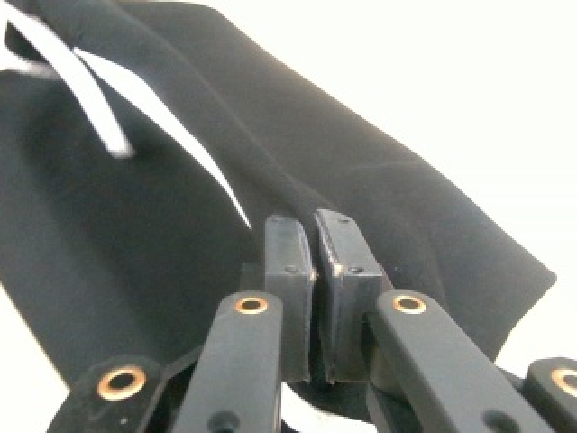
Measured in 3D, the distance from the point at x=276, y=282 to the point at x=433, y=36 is 36.2 cm.
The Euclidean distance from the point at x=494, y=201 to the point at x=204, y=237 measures 18.1 cm.
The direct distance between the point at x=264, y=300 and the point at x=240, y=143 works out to 14.8 cm.
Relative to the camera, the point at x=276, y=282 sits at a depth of 8.1 cm.
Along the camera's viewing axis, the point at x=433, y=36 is 36.5 cm out.
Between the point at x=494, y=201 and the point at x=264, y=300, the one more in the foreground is the point at x=264, y=300.
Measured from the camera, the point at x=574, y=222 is 25.0 cm away.
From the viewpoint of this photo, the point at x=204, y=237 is 19.9 cm away.
